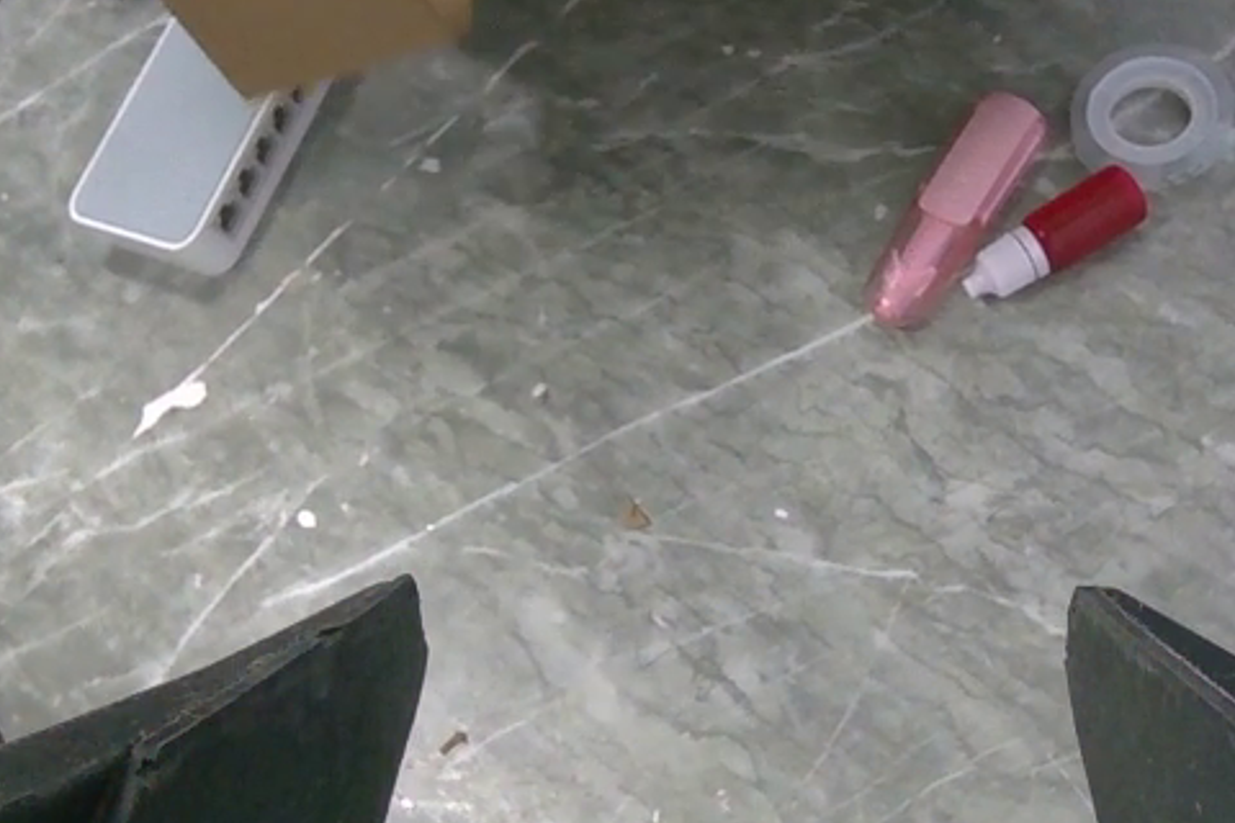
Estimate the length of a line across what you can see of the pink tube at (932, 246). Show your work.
True size ≈ 8.7 cm
Opposite edges: (883, 325), (1023, 100)
Size in pixels = √((1023 - 883)² + (325 - 100)²) = 265 px
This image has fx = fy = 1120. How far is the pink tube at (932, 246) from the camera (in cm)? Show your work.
Depth = focal length × true size / size in pixels = 1120 × 8.7 / 265 = 36.8 cm
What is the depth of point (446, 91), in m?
0.436
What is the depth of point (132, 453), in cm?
41.9
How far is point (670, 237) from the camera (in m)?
0.391
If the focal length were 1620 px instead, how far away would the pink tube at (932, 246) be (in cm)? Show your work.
Depth = focal length × true size / size in pixels = 1620 × 8.7 / 265 = 53.2 cm
